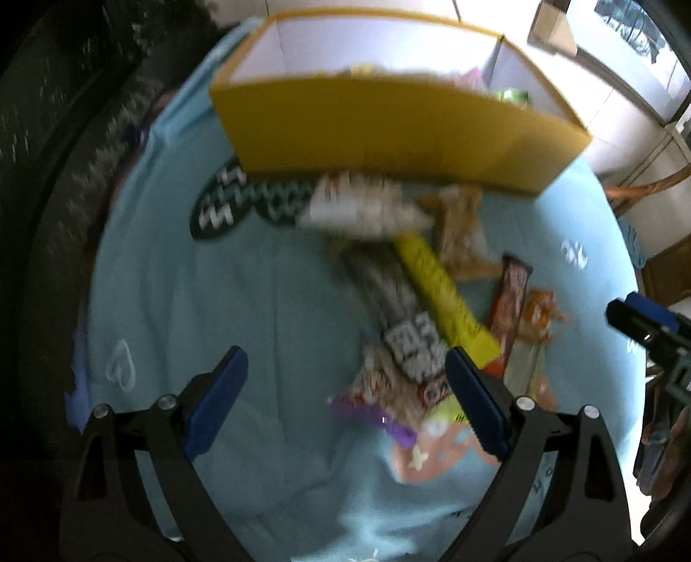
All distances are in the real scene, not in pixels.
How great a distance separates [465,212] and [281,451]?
243mm

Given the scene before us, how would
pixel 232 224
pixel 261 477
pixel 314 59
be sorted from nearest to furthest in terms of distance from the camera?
pixel 261 477
pixel 232 224
pixel 314 59

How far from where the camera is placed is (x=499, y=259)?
0.733ft

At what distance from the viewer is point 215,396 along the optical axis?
0.077 m

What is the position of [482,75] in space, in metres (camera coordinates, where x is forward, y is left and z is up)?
(0.282, -0.212, 0.311)

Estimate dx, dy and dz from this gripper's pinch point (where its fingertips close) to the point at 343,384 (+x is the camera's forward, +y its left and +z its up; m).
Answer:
(0.060, 0.001, -0.047)

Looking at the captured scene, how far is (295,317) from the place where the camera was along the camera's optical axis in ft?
0.683

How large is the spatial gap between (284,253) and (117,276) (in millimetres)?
196

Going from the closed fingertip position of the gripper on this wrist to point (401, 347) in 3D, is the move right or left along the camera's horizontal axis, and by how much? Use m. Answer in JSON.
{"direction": "right", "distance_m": 0.036}

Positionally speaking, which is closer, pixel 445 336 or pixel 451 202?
pixel 445 336

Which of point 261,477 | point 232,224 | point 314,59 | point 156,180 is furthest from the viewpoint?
point 314,59

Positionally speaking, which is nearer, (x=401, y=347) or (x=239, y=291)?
(x=401, y=347)

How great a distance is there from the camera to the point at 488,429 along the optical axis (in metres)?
0.067

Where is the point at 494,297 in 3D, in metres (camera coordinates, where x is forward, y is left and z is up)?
(0.210, -0.133, -0.018)

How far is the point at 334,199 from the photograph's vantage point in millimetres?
177

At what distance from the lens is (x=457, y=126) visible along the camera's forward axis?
0.168 meters

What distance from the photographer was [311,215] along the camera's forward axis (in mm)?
169

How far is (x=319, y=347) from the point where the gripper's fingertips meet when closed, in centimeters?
7.5

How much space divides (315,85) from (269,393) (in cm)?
22.5

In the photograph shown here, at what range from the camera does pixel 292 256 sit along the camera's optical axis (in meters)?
0.226

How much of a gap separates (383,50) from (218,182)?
0.291 meters

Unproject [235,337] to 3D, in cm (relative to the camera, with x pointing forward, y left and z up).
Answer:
(20.3, 9.0, -5.0)

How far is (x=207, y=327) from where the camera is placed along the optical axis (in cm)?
20.5

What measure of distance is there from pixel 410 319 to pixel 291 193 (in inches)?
6.37

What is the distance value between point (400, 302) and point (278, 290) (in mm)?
100

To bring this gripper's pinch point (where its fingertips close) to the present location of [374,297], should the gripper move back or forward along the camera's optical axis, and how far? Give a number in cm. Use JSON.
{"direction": "forward", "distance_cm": 5.4}

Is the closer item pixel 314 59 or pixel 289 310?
pixel 289 310
